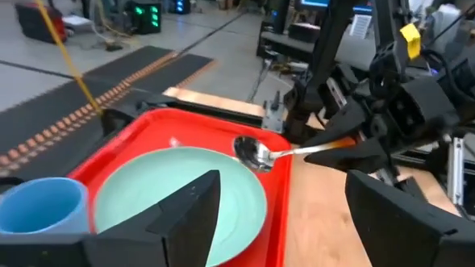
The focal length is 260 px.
### What's the remaining forward stroke to the blue cup? Tell me briefly.
The blue cup: 15.3 cm.

### how far forward must the claw go to be level with the teal plate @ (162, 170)
Tell me briefly.
Around 32.0 cm forward.

### Sideways and up-down adjustment to point the claw at the blue cup? Tell me briefly.
Just 25.6 cm to the left and 11.5 cm down.

### Sideways move to line up with the teal plate, please. Tell me briefly.
Maybe 18.5 cm to the left.

